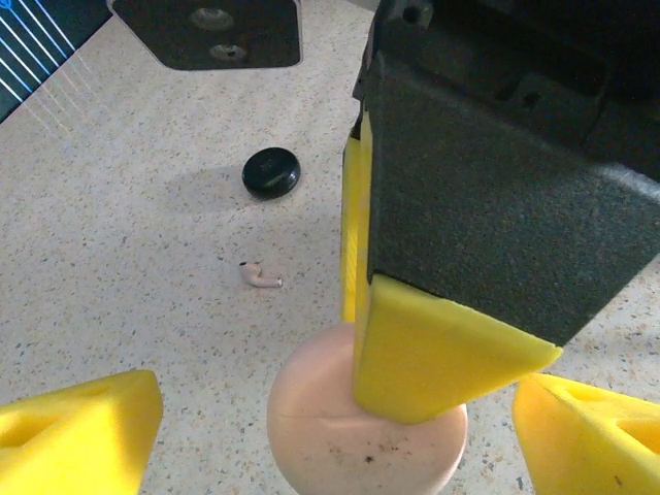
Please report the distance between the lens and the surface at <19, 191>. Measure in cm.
It's 40.8 centimeters away.
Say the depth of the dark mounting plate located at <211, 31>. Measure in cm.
Its depth is about 10.4 centimeters.
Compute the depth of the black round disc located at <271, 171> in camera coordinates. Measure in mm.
That's 326 millimeters.
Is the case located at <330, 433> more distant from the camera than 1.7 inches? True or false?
True.
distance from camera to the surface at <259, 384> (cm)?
Somewhere near 25.2 centimeters.
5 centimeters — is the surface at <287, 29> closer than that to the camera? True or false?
False.
